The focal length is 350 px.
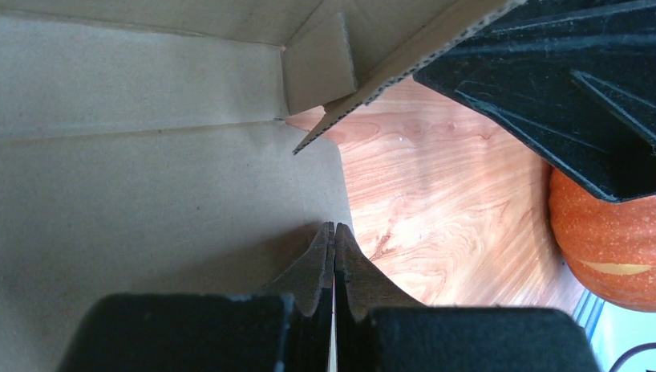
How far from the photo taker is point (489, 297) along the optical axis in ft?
0.882

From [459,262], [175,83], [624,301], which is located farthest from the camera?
[624,301]

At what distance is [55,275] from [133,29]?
0.073 metres

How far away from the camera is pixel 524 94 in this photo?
92mm

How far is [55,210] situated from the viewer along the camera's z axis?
91mm

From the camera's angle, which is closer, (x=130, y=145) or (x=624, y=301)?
(x=130, y=145)

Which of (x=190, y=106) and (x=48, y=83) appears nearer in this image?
(x=48, y=83)

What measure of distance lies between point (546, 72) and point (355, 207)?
0.335ft

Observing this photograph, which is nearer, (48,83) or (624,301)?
(48,83)

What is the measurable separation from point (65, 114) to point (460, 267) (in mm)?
231

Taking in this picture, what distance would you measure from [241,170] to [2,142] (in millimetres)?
64

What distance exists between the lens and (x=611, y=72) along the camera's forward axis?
3.13 inches

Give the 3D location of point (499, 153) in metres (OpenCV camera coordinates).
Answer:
(0.150, -0.028, 0.300)

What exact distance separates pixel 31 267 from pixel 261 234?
0.066 metres

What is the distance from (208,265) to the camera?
11.7cm

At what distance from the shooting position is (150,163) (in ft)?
0.352

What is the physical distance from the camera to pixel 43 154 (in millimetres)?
90

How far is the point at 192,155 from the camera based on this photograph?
116mm

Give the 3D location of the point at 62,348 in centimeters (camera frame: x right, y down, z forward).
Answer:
(-6.9, 4.2, 9.0)

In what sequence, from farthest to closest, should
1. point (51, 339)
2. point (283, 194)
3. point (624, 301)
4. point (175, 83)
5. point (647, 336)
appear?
point (647, 336), point (624, 301), point (283, 194), point (175, 83), point (51, 339)

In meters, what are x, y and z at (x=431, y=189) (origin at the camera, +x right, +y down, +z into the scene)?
(0.065, 0.002, 0.218)

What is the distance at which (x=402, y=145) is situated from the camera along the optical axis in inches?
7.86
